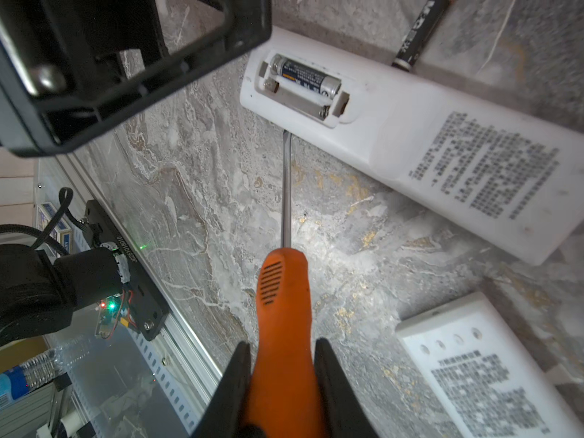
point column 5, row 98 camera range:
61 millimetres
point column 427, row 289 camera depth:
147 millimetres
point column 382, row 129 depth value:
127 millimetres
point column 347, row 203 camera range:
161 millimetres
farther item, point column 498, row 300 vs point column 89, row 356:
point column 89, row 356
